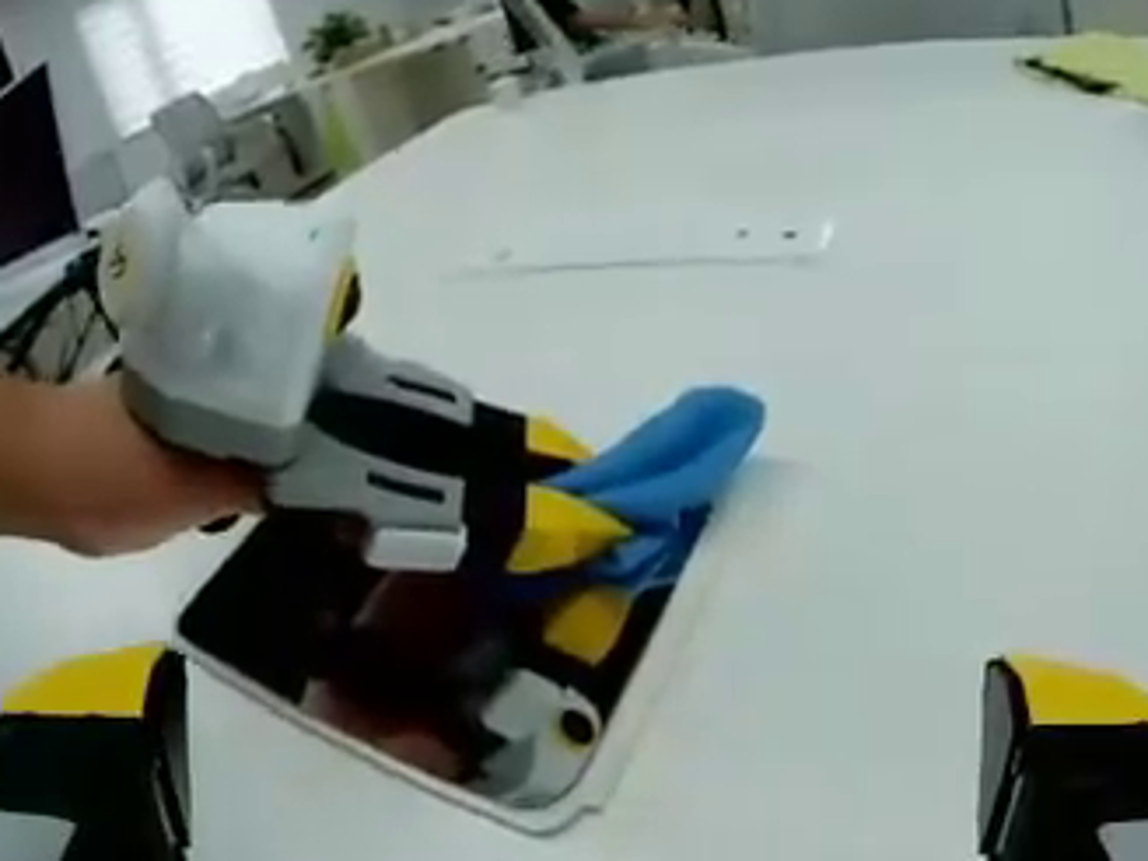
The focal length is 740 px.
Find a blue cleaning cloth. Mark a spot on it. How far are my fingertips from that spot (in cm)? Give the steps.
Where the fingertips would meet: at (616, 634), depth: about 12.8 cm
Blue cleaning cloth: at (666, 474), depth: about 26.7 cm
Forward = object depth - fingertip depth = 26.7 - 12.8 = 13.9 cm
Right of the fingertips: about 3.0 cm
Down from the fingertips: about -0.4 cm
Total distance = sqrt(forward^2 + right^2 + down^2) = sqrt(13.9^2 + 3.0^2 + (-0.4)^2) = 14.2 cm
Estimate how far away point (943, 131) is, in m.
0.553
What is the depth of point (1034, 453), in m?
0.244
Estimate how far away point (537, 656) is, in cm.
24.1
